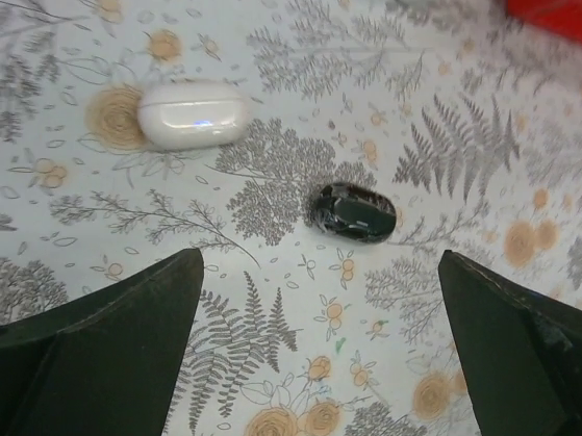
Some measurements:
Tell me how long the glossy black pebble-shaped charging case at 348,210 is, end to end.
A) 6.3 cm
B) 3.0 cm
A)
